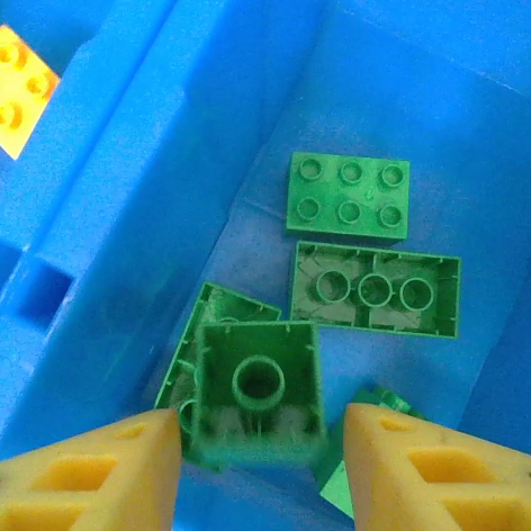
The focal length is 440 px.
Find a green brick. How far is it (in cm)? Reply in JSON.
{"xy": [344, 286], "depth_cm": 16.9}
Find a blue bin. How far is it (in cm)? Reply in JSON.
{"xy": [145, 188], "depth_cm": 8.6}
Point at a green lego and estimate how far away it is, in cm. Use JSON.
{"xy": [219, 305], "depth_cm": 16.9}
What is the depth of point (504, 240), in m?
0.192
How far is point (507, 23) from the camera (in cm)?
17.5
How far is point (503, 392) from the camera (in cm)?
16.8
